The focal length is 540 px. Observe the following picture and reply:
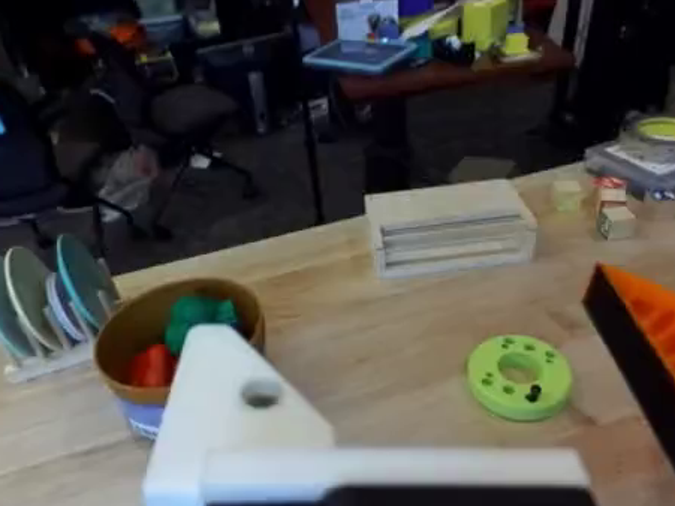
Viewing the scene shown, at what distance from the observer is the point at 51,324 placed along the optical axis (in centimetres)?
55.1

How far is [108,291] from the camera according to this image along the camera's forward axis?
1.964ft

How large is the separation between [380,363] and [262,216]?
2.061m

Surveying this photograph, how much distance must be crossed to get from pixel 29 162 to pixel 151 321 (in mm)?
1642

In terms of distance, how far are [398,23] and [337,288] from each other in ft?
5.040

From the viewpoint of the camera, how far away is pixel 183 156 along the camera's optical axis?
120.74 inches

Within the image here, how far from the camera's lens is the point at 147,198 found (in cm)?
276.8

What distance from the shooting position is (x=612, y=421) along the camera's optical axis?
455 millimetres

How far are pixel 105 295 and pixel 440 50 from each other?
1.362 m

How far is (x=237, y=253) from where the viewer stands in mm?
720

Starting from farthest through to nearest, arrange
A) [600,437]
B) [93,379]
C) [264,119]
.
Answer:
[264,119]
[93,379]
[600,437]

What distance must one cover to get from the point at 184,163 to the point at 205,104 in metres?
0.505

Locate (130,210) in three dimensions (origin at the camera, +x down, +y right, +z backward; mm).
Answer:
(-210, -1018, -2683)

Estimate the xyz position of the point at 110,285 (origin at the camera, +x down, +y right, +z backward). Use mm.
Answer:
(36, -254, -608)

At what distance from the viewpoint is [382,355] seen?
543 millimetres

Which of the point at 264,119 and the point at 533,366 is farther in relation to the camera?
the point at 264,119

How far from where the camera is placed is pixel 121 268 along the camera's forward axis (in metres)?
2.291

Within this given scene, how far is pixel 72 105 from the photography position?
277.7 centimetres

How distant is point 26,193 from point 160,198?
0.867 metres

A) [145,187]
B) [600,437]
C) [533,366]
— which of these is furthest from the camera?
[145,187]

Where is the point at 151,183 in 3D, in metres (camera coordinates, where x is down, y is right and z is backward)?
(-0.371, -0.991, -2.909)

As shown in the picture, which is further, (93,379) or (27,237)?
(27,237)

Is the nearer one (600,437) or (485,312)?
(600,437)
